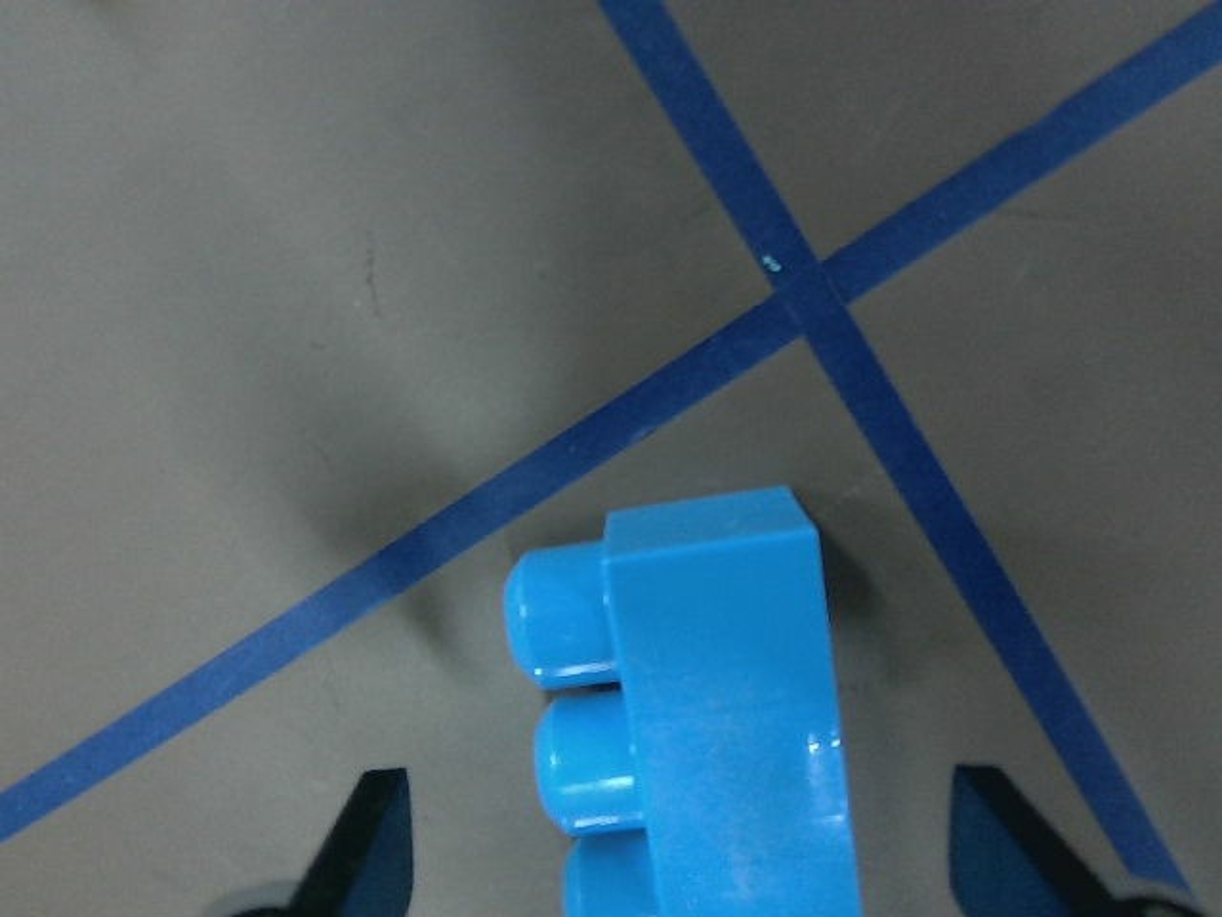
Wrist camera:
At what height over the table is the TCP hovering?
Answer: 31 mm.
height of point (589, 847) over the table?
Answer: 15 mm.
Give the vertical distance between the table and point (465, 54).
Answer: 0 mm.
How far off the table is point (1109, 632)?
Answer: 0 mm.
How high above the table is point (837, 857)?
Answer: 31 mm.
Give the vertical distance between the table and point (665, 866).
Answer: 29 mm.
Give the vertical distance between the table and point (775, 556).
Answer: 31 mm.
